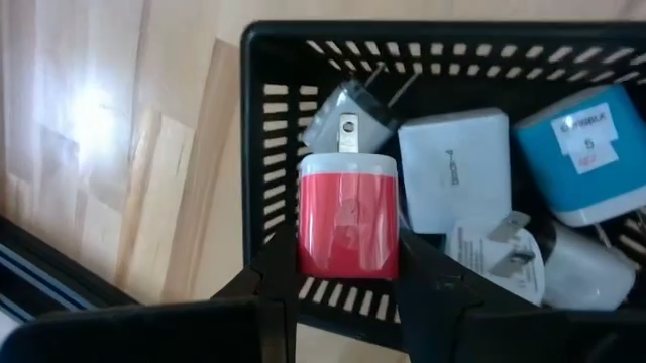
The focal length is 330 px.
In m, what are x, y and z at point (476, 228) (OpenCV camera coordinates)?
(0.050, 0.014, 0.107)

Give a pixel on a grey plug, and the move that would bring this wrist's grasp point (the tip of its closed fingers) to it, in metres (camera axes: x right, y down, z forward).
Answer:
[325,130], offset (-0.010, -0.040, 0.017)

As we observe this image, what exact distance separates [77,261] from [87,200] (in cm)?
6.1

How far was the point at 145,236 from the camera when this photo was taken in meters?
0.226

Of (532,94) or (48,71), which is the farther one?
(48,71)

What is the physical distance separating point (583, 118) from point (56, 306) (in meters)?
0.342

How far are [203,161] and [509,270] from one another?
0.537 ft

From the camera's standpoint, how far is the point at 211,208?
200 millimetres

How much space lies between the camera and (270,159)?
13.4 centimetres

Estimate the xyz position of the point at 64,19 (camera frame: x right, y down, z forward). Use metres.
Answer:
(-0.160, -0.101, 0.198)

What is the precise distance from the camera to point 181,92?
0.185 m

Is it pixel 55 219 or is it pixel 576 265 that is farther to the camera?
pixel 55 219

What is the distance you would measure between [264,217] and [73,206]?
0.643ft

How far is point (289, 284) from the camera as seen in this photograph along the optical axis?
0.070m

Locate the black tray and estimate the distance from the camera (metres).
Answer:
(264, 61), 0.112 metres

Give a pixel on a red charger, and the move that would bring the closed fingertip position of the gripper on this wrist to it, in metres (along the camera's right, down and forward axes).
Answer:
(349, 231), offset (-0.004, -0.007, -0.023)

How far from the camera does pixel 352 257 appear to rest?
0.085m

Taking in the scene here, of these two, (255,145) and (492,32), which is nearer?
(492,32)

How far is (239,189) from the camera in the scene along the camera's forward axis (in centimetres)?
18.9

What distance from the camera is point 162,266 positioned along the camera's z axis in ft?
0.750

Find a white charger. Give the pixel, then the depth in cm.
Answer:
[454,159], 10.8 cm
